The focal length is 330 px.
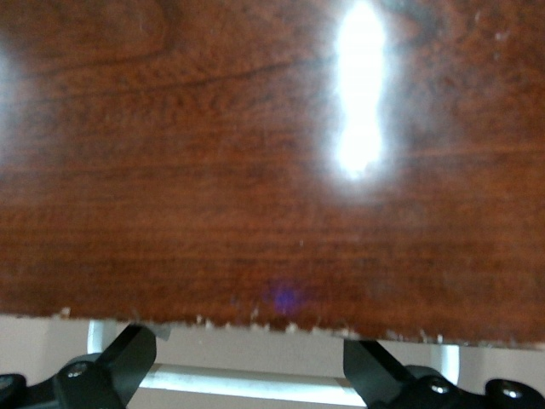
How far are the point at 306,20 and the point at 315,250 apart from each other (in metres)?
0.08

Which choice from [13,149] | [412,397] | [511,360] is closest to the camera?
[412,397]

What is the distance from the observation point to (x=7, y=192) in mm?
110

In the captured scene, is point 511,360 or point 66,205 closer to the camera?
point 66,205

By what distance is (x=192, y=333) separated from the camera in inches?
11.86

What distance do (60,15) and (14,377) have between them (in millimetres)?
123

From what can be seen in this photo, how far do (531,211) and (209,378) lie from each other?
148 millimetres

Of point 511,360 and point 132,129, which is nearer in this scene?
point 132,129

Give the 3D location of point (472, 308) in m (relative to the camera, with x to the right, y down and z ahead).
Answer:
(0.056, 0.029, 0.093)

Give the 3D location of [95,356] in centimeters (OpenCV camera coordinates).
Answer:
(-6.7, 5.5, 12.2)

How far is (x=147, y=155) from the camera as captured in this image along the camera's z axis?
0.11 metres

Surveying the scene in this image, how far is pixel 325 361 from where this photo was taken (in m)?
0.29

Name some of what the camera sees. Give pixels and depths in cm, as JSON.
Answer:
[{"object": "drawer", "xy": [213, 169], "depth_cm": 10.5}, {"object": "white handle bar", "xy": [255, 383], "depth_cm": 15.6}]

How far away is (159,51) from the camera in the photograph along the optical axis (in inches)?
4.45

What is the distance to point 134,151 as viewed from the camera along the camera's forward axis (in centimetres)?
10.8

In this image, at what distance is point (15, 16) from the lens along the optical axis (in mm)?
122

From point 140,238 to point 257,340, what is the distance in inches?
8.75

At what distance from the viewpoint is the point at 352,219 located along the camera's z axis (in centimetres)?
9.9
